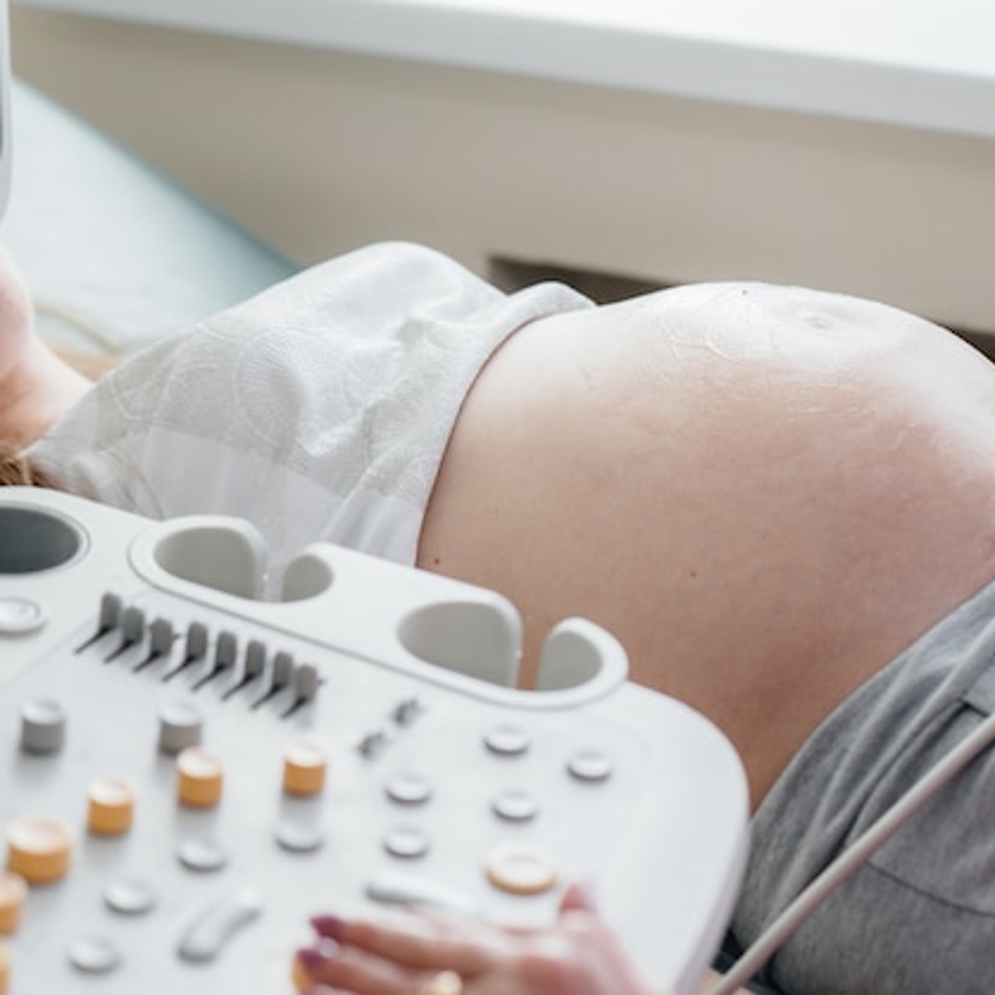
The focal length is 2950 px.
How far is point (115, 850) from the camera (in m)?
1.098
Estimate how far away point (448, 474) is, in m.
1.491
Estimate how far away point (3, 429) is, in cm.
153.3
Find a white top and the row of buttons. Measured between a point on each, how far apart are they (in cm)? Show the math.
White top: pixel (298, 405), depth: about 150.7 cm
Row of buttons: pixel (203, 658), depth: about 119.4 cm
Difference across the image: about 11.2 cm
Depth difference = 150.7 - 119.4 = 31.3 cm
Total distance = sqrt(difference across the image^2 + depth difference^2) = sqrt(11.2^2 + 31.3^2) = 33.2 cm
